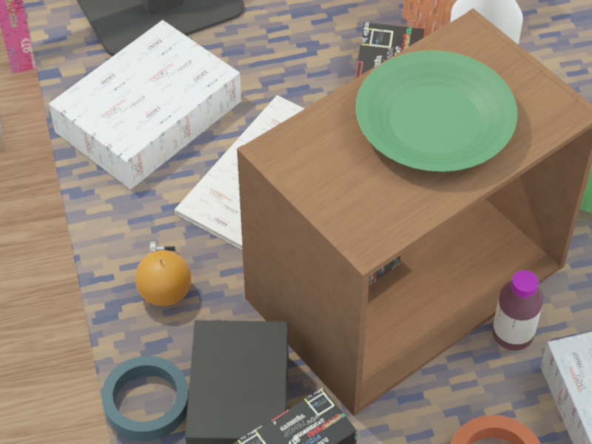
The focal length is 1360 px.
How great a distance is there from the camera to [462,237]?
1761 mm

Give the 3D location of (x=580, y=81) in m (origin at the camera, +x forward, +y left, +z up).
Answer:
(1.936, -0.404, 0.199)

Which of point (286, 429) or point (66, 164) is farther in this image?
point (66, 164)

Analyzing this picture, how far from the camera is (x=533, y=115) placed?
151.0 cm

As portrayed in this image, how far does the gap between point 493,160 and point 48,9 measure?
84.2 cm

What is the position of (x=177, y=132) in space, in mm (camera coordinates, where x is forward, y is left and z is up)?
(1829, 159, 121)

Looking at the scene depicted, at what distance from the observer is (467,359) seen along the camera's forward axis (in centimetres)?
166.0

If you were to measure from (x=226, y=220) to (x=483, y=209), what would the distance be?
1.105 feet

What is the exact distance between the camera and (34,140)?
3009 millimetres

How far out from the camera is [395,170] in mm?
1463

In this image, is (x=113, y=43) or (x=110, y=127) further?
(x=113, y=43)

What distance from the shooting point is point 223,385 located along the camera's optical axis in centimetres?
154.8

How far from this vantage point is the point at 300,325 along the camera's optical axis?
63.03 inches

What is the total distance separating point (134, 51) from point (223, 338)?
50.2 centimetres

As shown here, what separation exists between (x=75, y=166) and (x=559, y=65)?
70.0 centimetres

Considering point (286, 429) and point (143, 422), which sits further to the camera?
point (143, 422)

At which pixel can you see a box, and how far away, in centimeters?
(146, 103), 183.3 centimeters

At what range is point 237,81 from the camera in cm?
187.6
